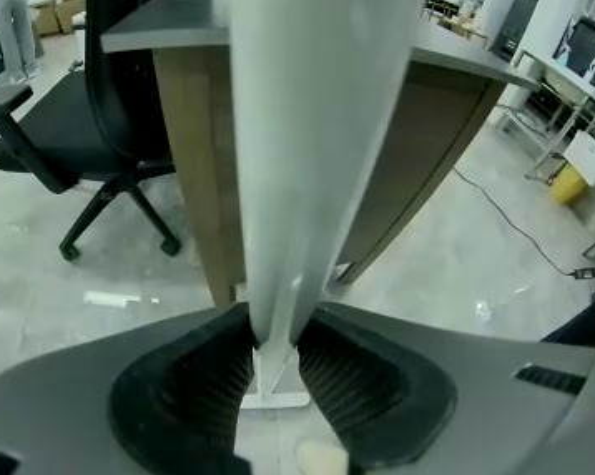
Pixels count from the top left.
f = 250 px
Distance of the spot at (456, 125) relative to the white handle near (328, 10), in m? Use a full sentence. Measured point to point, the white handle near (328, 10) and the spot at (456, 125) are 0.406 meters apart.
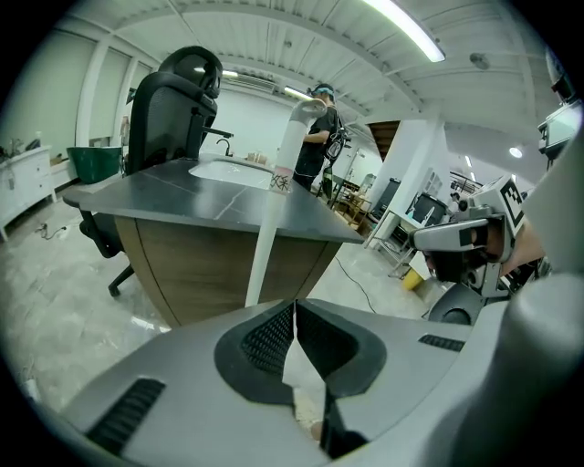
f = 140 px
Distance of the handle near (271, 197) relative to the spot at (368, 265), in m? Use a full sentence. Measured point to point, the spot at (368, 265) and the handle near (271, 197) are 1.927 meters apart.
